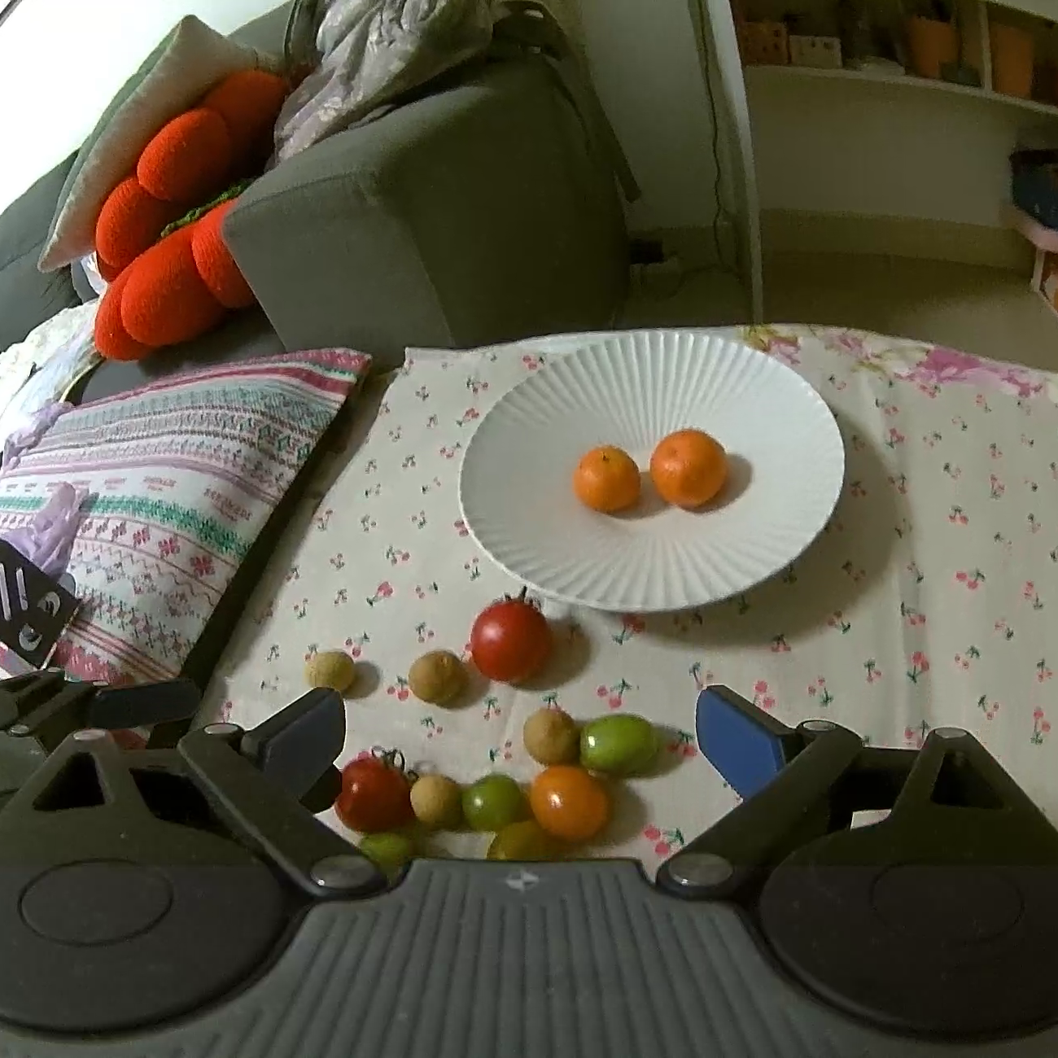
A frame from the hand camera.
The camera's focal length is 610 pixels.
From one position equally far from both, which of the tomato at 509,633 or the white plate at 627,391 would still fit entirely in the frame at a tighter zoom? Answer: The tomato.
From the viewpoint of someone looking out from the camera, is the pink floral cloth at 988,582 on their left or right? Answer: Right.
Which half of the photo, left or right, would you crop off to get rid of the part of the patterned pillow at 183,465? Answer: Left.
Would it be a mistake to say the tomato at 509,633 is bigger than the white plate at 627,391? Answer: Yes.
